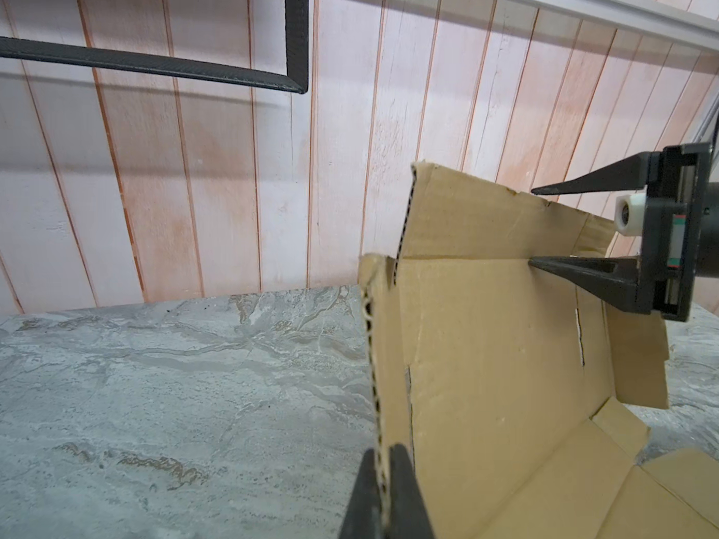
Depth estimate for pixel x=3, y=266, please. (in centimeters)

40.1 cm or so.

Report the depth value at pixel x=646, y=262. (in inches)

Its depth is about 8.0 in.

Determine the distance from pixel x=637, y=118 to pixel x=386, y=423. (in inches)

It comes to 27.9 in.

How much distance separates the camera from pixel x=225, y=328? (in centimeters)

Roughly 42.4 cm.

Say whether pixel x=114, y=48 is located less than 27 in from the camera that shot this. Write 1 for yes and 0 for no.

1

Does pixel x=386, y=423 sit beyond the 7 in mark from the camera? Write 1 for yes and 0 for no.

0

